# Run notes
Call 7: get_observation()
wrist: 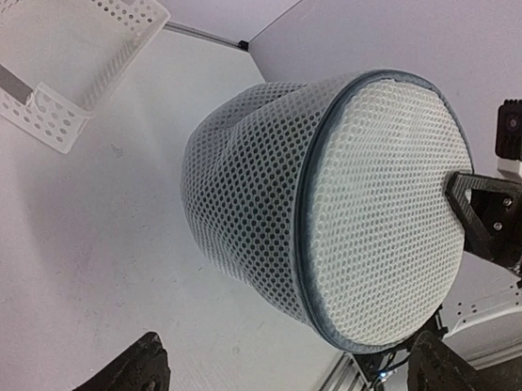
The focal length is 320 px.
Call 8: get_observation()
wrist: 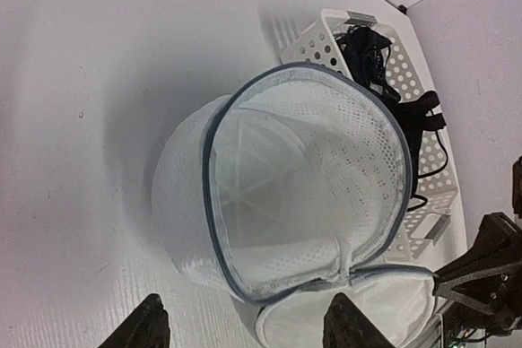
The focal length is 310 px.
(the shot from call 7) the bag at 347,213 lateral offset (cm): right by 2.7
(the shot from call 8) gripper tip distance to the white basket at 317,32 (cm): 28.2
